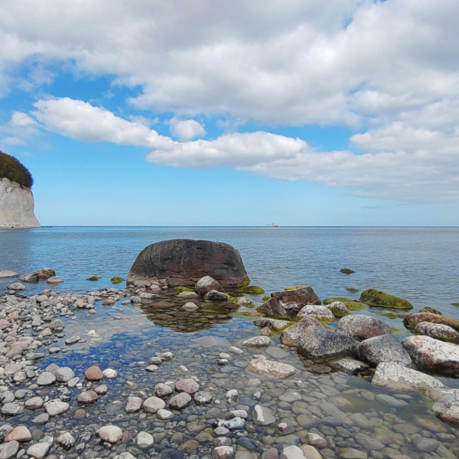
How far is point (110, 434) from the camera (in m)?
4.414
